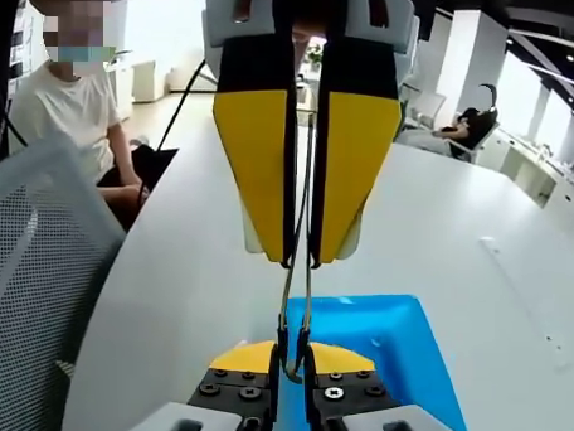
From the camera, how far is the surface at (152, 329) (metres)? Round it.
0.20
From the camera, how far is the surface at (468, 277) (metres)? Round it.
0.31
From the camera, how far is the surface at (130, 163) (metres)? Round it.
0.79
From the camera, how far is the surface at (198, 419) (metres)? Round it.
0.05
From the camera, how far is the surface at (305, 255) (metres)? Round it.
0.31
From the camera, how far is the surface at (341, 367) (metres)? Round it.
0.08
